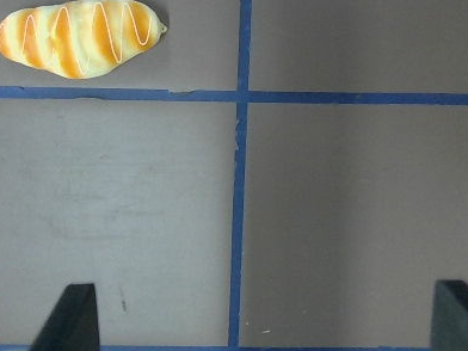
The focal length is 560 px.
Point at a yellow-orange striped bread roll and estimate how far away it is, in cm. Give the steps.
Position in the image: (75, 39)
Opposite edges: (0, 52), (164, 26)
Span in pixels = √((164 − 0)² + (52 − 26)²) = 166 px
True span ≈ 13.5 cm
Depth = focal length × true span / span in pixels = 560 × 13.5 / 166 = 45.5 cm
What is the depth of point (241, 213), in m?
0.50
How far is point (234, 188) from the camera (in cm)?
49.8
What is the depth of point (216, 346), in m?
0.53
